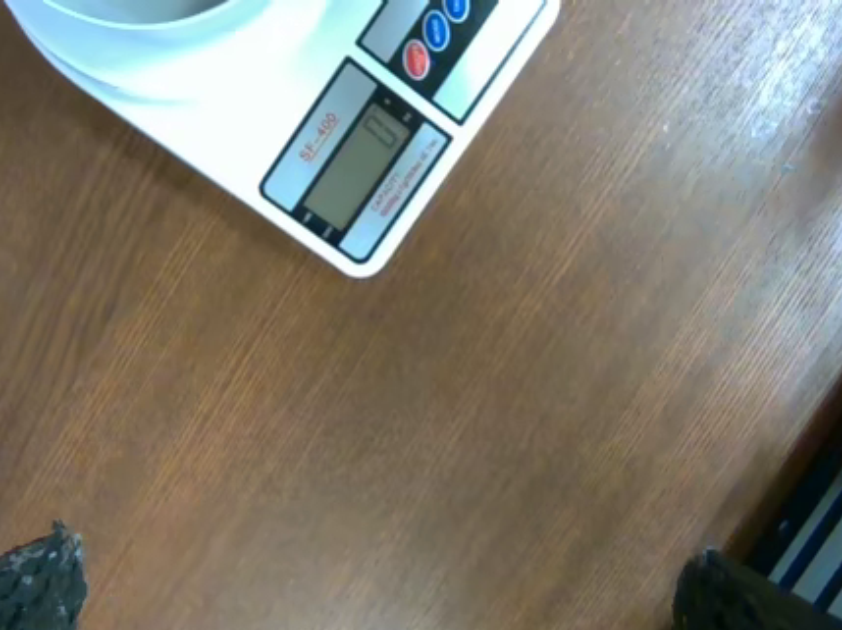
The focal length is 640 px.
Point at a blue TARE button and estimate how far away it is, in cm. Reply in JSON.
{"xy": [430, 30], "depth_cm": 26.7}
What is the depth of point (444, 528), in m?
0.306
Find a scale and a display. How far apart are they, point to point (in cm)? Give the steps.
Scale: at (316, 99), depth: about 26.5 cm
Display: at (373, 144), depth: about 27.1 cm
Difference across the image: about 2.9 cm
Depth difference = 27.1 - 26.5 = 0.6 cm
Straight-line distance = sqrt(difference across the image^2 + depth difference^2) = sqrt(2.9^2 + 0.6^2) = 3.0 cm
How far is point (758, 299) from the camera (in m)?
0.301
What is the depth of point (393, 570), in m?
0.308
